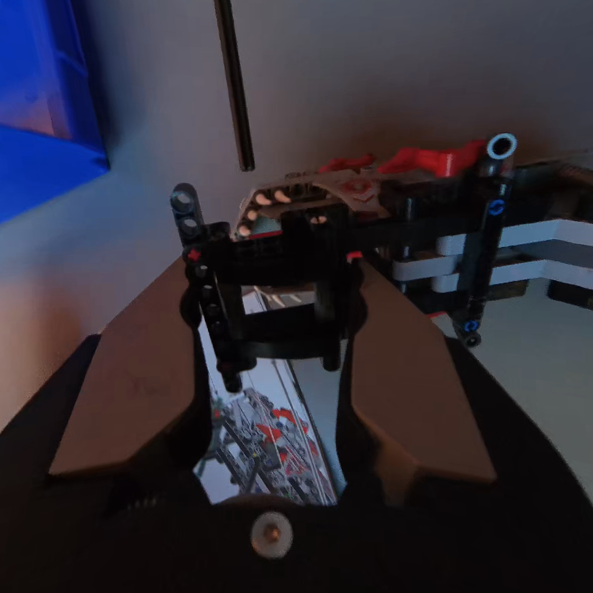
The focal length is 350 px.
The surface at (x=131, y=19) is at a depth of 25.3 centimeters.
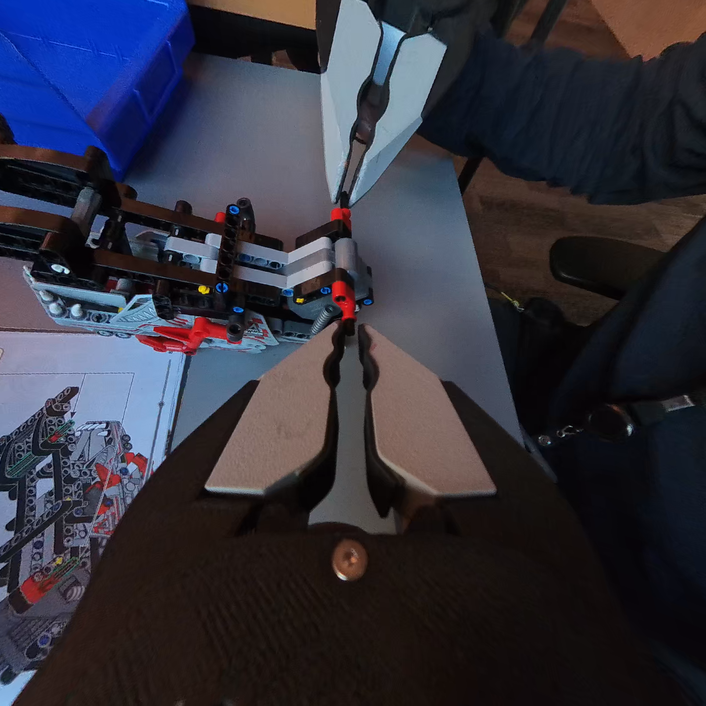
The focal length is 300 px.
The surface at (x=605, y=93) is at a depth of 25.7 centimeters.
